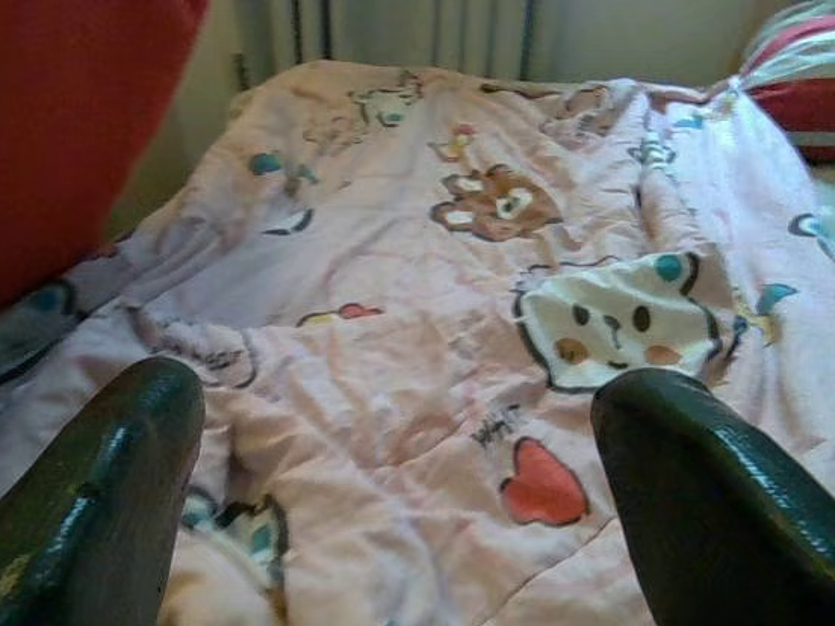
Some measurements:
Considering only width, is the red heart @ (543, 492) narrow enough to pass between fingers opened to 120 millimeters? Answer in JSON.
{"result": true}

Assuming the camera doesn't move, which way should the red heart @ (543, 492) be pushed sideways so it sits in the horizontal centre of the image? Answer in JSON.
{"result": "left"}

